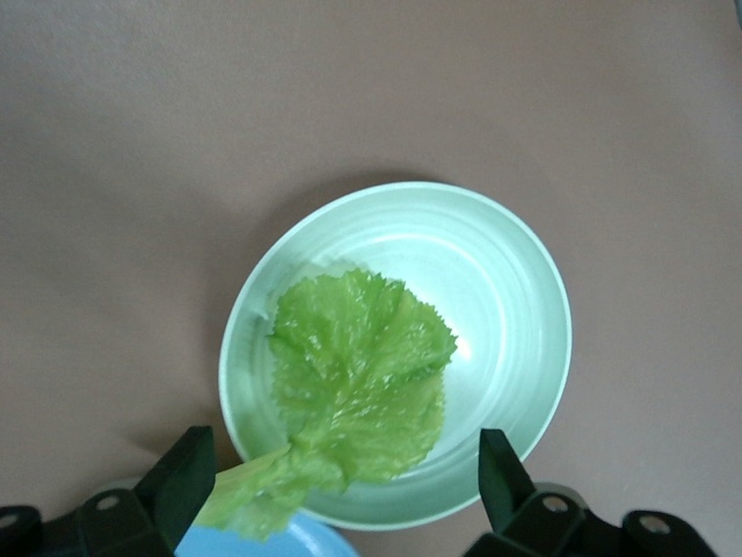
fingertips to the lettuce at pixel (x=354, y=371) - 8.1cm
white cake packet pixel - Not in this picture
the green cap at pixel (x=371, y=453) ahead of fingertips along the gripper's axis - Not visible
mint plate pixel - (x=510, y=315)
